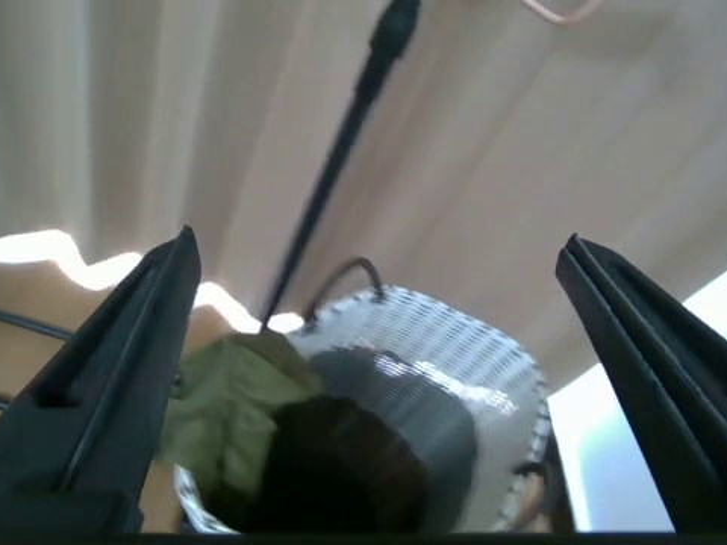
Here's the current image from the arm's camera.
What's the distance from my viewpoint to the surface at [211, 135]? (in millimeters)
It's about 839 mm away.
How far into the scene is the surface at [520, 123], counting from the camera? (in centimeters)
Its depth is about 83.1 cm.
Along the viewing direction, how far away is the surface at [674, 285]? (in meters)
Around 0.977 m.
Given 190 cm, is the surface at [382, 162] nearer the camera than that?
Yes
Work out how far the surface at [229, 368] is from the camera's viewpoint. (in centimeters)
Roughly 47.2 cm from the viewpoint.
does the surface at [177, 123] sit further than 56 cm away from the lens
Yes
